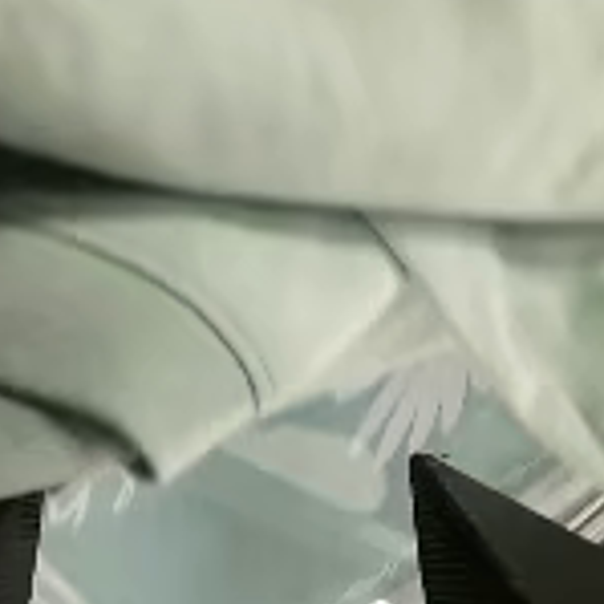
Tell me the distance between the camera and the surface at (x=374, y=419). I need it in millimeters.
289 millimeters
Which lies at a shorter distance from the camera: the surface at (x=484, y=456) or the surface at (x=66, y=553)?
The surface at (x=66, y=553)
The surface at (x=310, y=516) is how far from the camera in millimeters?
285 millimeters
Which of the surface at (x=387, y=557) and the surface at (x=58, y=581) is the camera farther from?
The surface at (x=387, y=557)
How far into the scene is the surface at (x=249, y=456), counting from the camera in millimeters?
248 millimeters
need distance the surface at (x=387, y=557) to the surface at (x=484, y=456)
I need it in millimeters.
57 millimeters
